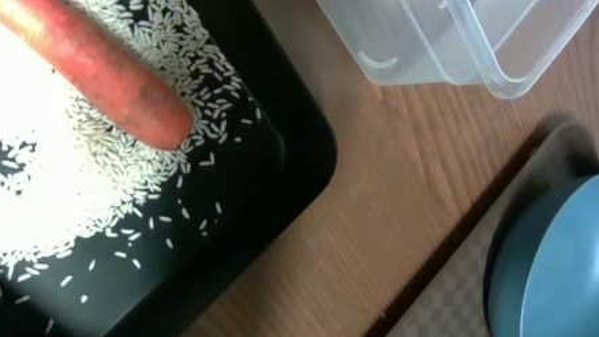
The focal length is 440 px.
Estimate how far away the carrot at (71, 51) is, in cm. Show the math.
True size ≈ 2.6 cm
Edges: (57, 68), (96, 23)
Size in the image = sqrt((96 - 57)^2 + (68 - 23)^2) = 60 px
Depth = focal length * true size / size in the image = 440 * 2.6 / 60 = 19.1 cm
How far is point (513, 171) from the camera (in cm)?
37.5
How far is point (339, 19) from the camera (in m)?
0.26
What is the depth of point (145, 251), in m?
0.24
